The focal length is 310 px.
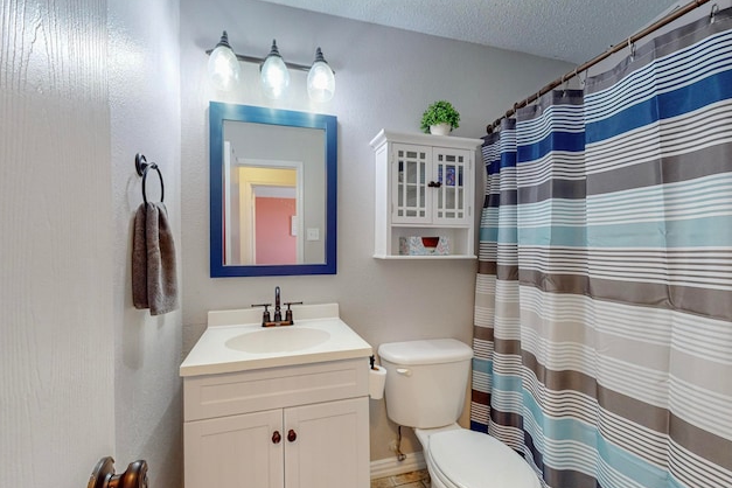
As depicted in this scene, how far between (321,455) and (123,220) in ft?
3.48

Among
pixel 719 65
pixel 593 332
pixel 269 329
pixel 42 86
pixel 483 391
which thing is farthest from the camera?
pixel 483 391

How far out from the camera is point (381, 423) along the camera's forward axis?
1731 millimetres

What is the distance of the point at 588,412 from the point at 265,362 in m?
1.29

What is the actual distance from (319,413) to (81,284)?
3.23ft

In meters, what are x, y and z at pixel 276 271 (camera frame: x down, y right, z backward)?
(0.14, -0.46, -1.58)

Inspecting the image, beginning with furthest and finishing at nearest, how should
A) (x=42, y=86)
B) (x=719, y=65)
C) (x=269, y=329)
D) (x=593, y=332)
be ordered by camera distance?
1. (x=269, y=329)
2. (x=593, y=332)
3. (x=719, y=65)
4. (x=42, y=86)

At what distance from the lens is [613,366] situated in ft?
3.58

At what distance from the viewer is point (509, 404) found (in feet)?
5.29

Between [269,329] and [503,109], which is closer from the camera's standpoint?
[269,329]

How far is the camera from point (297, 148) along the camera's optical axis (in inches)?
63.9

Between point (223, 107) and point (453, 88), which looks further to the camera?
point (453, 88)

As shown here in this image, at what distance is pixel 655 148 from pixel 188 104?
186 cm

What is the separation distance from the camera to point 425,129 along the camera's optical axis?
1.75 m

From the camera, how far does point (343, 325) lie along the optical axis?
60.5 inches

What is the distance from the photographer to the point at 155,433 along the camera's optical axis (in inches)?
43.1

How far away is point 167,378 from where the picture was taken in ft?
4.08

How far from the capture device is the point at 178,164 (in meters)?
1.42

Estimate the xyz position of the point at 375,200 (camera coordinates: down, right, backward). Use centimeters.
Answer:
(-24, 5, -172)

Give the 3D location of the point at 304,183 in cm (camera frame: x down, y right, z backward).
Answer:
(-32, -33, -164)

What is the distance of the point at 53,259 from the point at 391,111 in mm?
1675

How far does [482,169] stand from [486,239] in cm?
45

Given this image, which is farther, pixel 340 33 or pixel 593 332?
pixel 340 33
